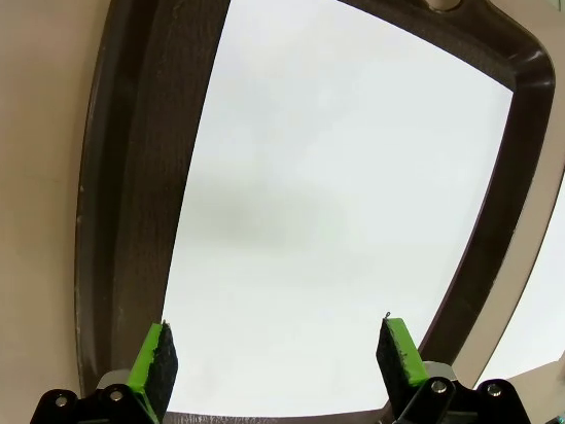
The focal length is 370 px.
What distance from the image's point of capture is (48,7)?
0.487ft

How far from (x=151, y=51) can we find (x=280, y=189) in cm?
10.3

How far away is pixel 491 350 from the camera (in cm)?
34.4

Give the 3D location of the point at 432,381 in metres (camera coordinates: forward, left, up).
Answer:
(0.092, -0.043, -0.048)

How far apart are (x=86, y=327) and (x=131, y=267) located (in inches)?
1.83

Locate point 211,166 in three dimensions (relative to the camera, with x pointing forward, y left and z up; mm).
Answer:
(196, 38, 25)

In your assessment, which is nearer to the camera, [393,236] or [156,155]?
[156,155]

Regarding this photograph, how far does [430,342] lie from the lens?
0.291m

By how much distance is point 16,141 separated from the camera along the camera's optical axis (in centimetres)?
16.8

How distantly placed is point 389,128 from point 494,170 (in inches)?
4.04

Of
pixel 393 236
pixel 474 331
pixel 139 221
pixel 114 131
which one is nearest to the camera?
pixel 114 131

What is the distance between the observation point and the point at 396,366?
11.2 centimetres

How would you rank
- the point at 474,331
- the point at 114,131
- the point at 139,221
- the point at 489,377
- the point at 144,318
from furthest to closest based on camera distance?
the point at 489,377, the point at 474,331, the point at 144,318, the point at 139,221, the point at 114,131

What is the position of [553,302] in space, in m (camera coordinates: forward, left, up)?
(0.355, -0.329, -0.107)

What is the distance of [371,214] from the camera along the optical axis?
0.232 meters

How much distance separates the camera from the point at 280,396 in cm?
27.0

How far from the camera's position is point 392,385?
11.2 cm

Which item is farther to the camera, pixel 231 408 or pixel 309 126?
pixel 231 408

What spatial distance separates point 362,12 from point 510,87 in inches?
5.22

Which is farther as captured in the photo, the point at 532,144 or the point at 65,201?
the point at 532,144

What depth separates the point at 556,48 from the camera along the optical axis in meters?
0.238

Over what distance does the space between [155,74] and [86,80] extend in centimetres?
3.9
